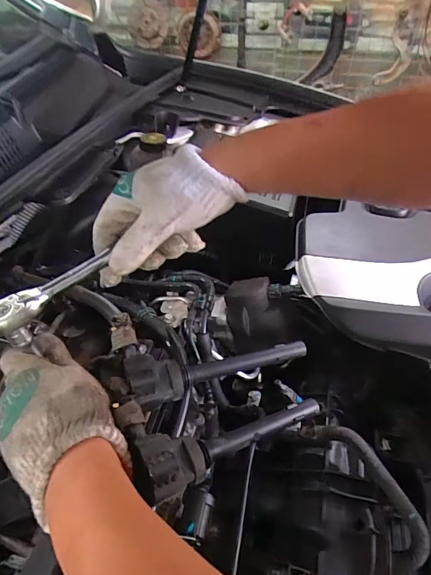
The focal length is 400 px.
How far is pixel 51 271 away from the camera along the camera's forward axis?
52.7cm

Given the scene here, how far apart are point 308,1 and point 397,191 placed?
96.73 inches

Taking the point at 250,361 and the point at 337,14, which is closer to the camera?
the point at 250,361

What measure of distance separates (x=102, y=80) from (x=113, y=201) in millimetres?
662

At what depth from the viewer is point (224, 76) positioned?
39.91 inches

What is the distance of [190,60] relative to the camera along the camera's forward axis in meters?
0.994

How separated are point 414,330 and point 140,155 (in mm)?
552

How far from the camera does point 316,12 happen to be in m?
2.202

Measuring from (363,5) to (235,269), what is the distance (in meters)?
2.112

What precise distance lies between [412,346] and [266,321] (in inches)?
6.38

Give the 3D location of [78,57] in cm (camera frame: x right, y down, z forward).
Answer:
(-28.7, -48.2, 82.9)

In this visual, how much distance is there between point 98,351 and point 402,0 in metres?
2.139

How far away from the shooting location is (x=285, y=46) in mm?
2320

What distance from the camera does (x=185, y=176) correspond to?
31.8cm

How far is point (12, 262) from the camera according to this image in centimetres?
74.4

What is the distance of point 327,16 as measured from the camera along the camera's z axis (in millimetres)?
2150

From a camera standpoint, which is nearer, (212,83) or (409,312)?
(409,312)

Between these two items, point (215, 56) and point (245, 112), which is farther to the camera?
point (215, 56)

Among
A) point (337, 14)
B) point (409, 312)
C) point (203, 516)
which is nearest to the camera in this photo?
point (203, 516)

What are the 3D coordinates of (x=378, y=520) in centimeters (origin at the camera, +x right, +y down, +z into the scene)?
(14.5, 20.7, 35.1)

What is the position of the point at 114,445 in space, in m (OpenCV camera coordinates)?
(-0.074, 0.116, 0.290)

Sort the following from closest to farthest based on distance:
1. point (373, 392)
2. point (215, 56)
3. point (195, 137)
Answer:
point (373, 392), point (195, 137), point (215, 56)

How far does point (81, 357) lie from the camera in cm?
47.7
